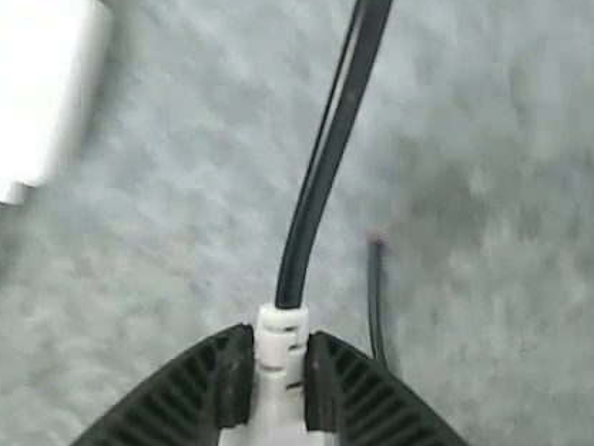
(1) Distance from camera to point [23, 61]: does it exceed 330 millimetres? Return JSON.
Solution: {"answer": false}
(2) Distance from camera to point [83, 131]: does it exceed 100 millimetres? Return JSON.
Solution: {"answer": true}
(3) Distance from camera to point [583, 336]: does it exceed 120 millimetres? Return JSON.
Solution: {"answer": true}
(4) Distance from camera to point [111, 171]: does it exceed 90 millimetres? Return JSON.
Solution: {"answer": true}
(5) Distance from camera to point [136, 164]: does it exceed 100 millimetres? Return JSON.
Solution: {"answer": true}
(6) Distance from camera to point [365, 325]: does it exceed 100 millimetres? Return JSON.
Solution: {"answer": true}
